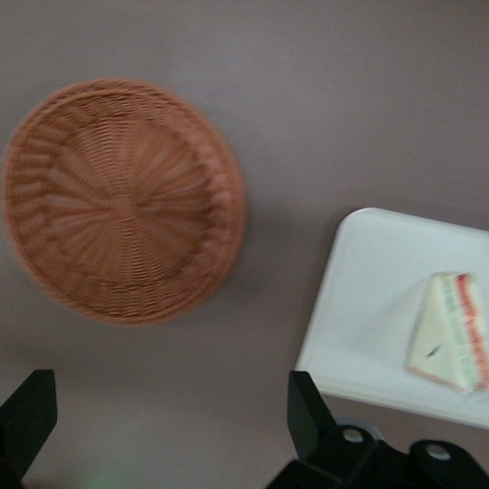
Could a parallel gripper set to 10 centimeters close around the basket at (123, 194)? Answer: no
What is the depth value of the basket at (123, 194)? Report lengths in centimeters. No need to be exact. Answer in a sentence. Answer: Measured from the camera, the basket at (123, 194) is 50 centimeters away.
